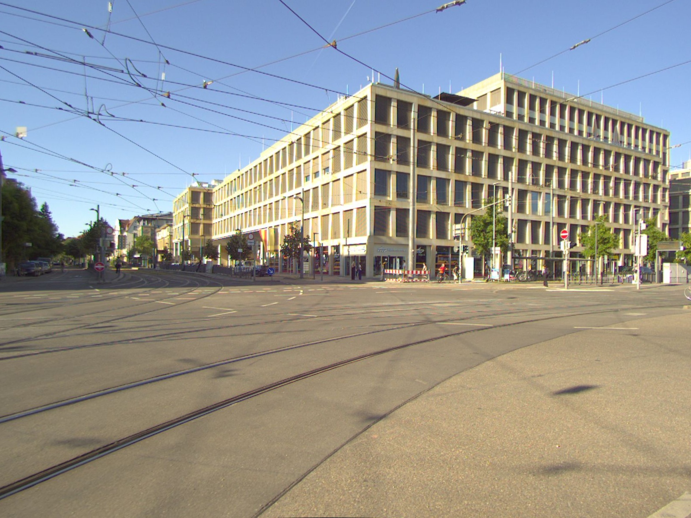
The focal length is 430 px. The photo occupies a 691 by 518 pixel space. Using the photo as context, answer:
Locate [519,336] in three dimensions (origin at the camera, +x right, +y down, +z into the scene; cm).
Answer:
(346, 148, 859)

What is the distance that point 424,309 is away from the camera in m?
13.4

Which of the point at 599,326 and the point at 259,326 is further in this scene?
the point at 599,326

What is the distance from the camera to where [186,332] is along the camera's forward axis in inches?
323

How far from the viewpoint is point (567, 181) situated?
6086 cm

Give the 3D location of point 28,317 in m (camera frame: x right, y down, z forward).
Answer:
(-7.54, 1.33, 9.85)

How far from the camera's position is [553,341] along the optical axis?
823 centimetres

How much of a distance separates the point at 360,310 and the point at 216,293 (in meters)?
7.51

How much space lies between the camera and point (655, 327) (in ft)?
33.9

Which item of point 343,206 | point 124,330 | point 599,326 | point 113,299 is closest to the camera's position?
point 124,330

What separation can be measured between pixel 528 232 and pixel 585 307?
45040 millimetres

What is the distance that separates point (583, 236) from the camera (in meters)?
54.5

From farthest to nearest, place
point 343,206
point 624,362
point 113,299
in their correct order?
point 343,206
point 113,299
point 624,362

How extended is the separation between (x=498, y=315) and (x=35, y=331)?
439 inches

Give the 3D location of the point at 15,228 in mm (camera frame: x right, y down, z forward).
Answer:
(-37354, -3263, 46759)

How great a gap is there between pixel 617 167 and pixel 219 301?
72.0 meters

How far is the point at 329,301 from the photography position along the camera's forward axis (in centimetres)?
1540

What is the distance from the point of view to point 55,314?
10281mm

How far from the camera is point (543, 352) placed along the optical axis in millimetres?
7257

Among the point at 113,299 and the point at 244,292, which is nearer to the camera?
the point at 113,299

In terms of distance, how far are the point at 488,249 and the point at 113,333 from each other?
40.6 meters

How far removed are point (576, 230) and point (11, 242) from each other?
70.4m

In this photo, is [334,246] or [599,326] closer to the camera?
[599,326]
